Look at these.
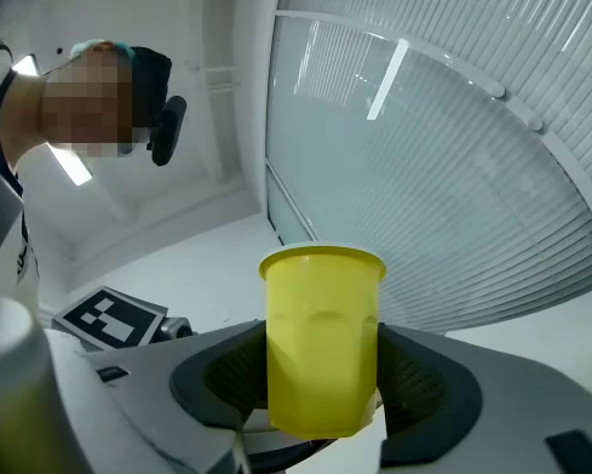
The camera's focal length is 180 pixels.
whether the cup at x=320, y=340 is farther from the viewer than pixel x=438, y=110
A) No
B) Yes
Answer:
A
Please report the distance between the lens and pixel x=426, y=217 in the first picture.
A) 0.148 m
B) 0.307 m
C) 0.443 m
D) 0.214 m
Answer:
C
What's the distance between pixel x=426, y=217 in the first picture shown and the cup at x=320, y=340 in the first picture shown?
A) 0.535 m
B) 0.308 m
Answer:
A
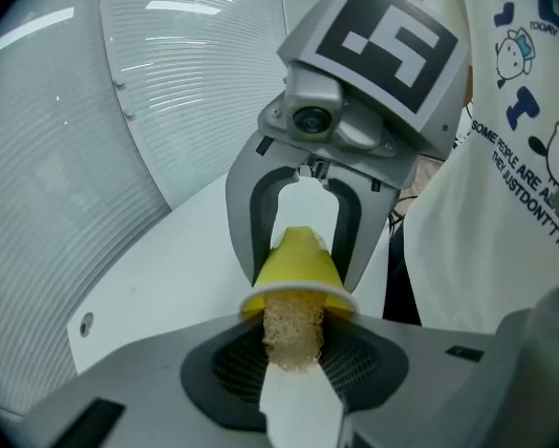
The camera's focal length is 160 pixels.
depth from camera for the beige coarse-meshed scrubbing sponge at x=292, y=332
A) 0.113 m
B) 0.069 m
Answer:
B
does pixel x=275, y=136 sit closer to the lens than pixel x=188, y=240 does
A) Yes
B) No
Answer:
A
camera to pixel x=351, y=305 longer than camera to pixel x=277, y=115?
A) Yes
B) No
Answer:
B
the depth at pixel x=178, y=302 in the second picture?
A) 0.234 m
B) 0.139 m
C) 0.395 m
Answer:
A
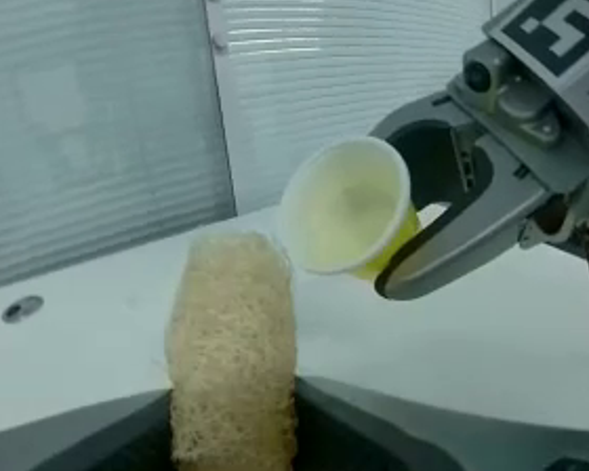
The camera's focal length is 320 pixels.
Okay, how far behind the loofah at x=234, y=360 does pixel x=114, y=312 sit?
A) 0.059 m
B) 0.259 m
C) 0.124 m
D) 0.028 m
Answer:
B
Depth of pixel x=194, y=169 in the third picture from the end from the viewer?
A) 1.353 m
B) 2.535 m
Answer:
B
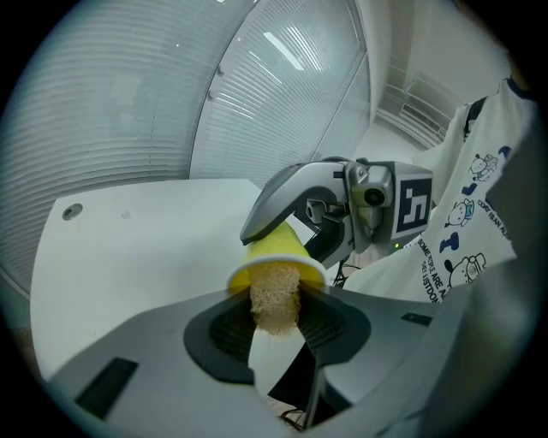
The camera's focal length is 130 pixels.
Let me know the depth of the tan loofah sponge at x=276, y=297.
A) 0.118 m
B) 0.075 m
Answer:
B
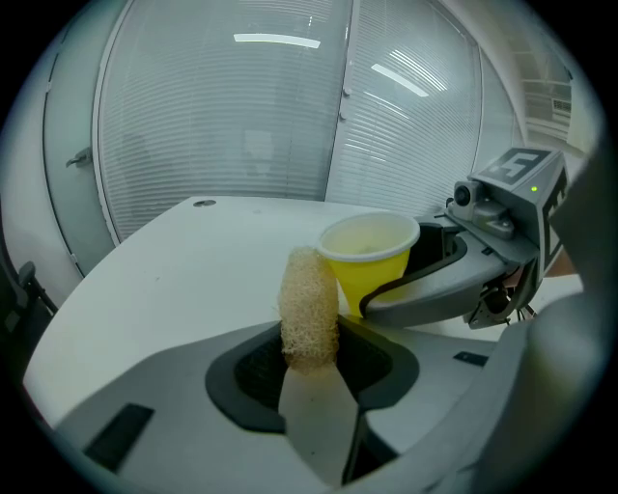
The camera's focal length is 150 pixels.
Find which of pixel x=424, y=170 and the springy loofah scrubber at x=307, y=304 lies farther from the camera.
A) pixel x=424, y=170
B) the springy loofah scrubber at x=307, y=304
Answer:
A
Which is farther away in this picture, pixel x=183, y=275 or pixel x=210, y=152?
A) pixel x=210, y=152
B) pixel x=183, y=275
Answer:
A
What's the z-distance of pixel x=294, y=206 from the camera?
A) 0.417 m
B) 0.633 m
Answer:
A
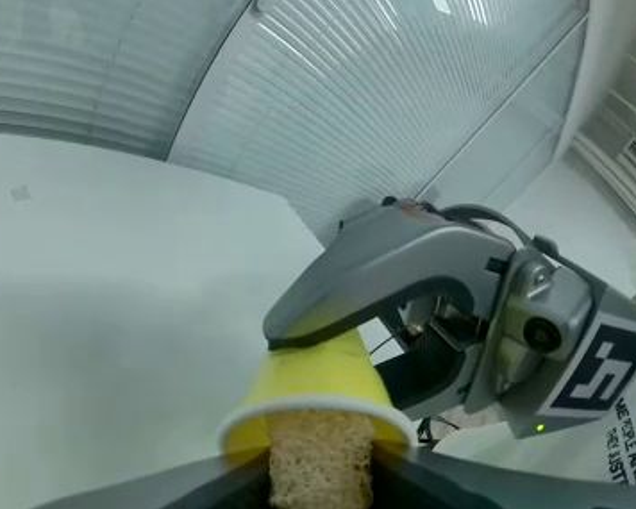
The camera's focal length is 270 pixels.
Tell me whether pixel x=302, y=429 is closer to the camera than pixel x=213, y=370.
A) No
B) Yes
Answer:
B
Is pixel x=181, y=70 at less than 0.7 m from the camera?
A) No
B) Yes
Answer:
B
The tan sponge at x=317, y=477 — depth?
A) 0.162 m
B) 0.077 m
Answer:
B
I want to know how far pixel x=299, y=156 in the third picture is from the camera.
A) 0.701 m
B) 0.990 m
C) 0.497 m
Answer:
A
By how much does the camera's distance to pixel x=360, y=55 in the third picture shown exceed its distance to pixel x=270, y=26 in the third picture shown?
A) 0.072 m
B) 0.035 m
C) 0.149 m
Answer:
C
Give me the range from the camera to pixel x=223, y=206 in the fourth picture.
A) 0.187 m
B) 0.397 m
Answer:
B
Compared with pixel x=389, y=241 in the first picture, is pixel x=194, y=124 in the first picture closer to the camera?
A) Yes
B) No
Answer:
B
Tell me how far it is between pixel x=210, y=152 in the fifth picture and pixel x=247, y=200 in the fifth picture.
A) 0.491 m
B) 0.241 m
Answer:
B
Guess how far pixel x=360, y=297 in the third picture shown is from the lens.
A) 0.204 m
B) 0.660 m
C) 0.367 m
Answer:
C
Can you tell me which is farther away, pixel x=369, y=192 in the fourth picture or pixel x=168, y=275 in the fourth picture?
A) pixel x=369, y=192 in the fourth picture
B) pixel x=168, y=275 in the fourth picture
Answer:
B
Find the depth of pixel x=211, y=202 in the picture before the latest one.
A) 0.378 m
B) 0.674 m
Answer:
A
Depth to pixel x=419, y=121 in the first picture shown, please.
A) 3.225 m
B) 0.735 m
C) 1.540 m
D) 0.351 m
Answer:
D
